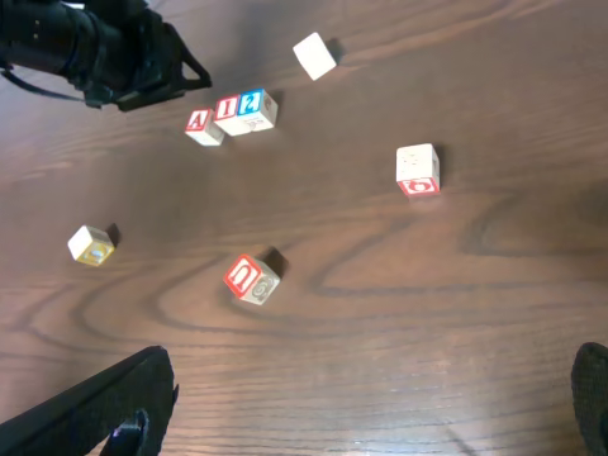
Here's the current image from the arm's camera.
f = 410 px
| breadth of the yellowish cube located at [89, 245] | 0.043 m |
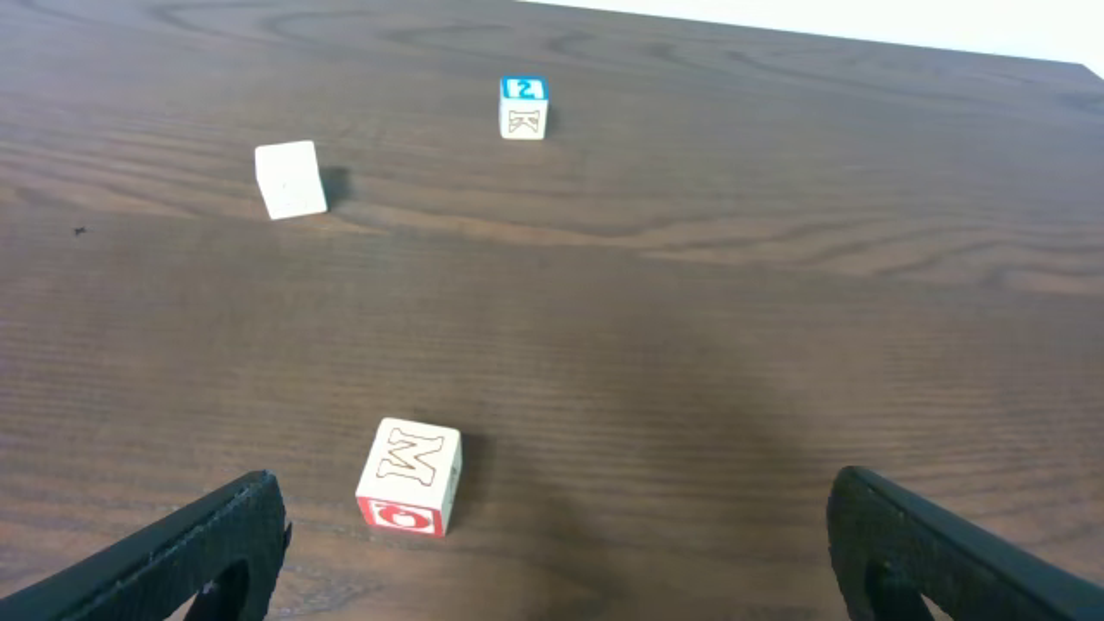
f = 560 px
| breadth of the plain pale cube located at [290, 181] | 0.033 m |
